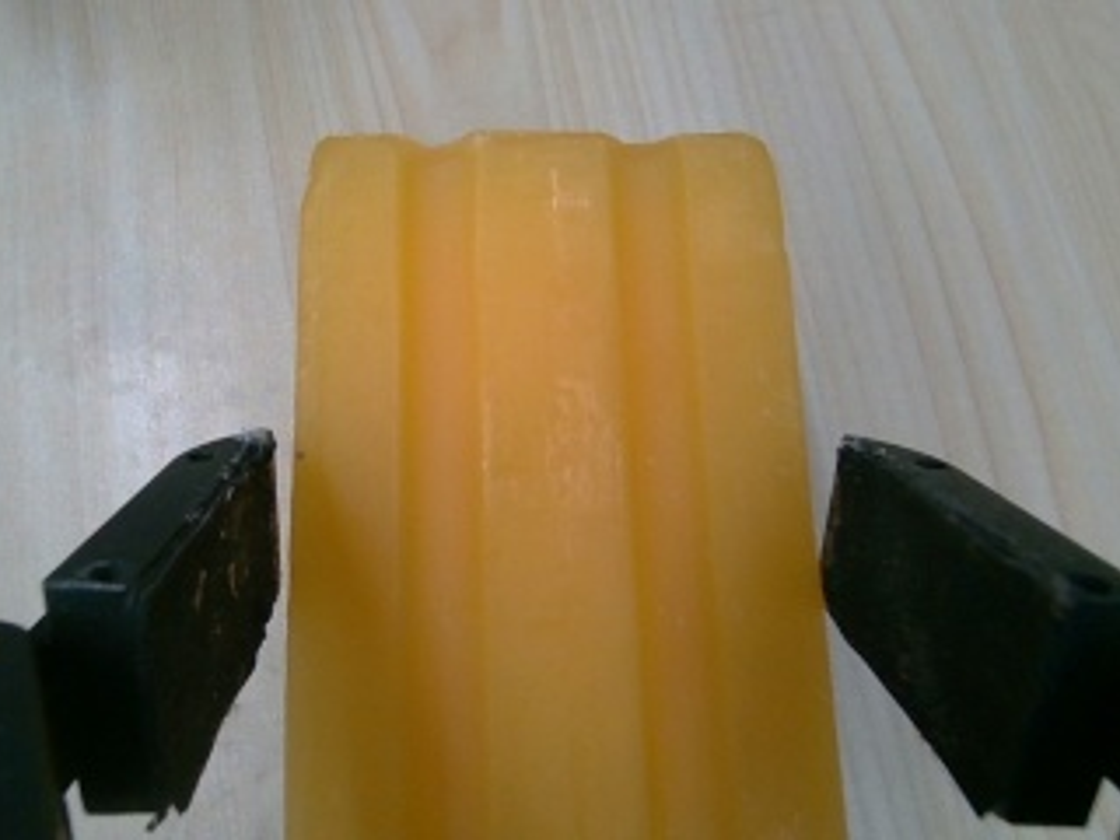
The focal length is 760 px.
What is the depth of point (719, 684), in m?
0.099
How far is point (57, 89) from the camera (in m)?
0.207
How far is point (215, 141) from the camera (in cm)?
20.5
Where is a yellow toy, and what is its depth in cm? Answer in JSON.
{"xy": [547, 488], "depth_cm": 10.2}
